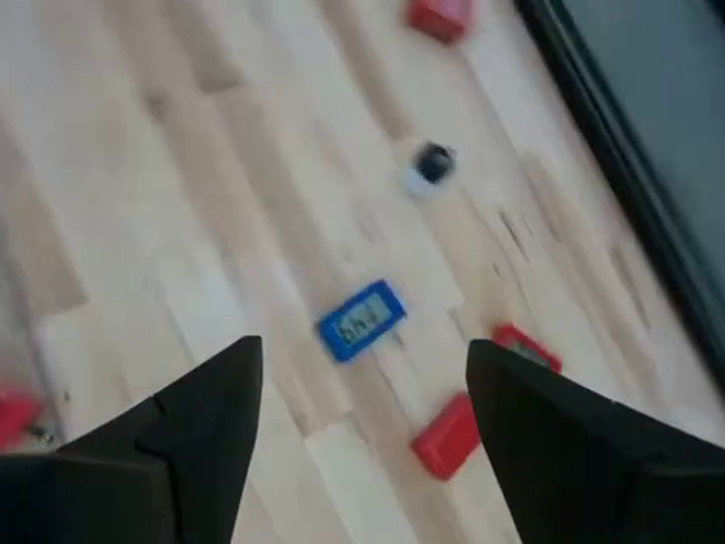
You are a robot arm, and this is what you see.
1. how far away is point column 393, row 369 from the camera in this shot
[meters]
0.381 m
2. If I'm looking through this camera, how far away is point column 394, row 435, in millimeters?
368 mm
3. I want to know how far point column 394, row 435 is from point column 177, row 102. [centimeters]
29.9 cm
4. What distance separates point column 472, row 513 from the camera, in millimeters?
380 mm
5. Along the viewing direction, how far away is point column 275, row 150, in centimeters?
38.1 cm
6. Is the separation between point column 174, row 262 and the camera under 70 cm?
yes
